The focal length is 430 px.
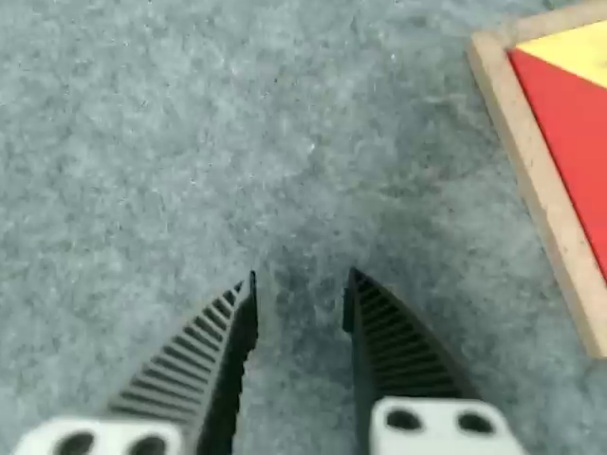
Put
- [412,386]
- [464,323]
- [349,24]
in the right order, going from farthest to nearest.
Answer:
1. [349,24]
2. [464,323]
3. [412,386]

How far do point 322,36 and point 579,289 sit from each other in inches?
4.66

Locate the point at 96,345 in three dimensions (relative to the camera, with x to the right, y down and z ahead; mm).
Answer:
(-66, 41, 144)

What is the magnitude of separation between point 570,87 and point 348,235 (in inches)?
3.37

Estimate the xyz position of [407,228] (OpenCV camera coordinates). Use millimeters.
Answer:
(37, 2, 140)

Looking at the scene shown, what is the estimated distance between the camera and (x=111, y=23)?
0.167m

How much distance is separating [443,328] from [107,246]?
0.114m

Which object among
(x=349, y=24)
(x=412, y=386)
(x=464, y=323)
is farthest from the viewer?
(x=349, y=24)

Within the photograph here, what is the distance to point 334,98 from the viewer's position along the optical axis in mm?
153

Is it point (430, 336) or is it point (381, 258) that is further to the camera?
point (381, 258)

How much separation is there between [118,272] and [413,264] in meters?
0.099

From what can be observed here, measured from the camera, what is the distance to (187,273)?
145mm

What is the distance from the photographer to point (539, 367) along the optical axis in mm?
133

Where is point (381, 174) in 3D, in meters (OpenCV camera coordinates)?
(0.029, -0.016, 0.144)

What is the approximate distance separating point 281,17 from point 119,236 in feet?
0.324

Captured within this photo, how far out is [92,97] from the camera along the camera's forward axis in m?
0.161

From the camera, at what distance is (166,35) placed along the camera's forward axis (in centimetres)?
16.4

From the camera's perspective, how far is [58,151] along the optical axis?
15.8cm

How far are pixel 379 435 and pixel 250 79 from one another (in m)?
0.127

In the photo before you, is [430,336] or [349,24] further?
[349,24]

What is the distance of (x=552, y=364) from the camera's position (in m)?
0.133

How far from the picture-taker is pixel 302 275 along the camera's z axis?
142 millimetres

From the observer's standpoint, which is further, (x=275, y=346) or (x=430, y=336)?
(x=275, y=346)
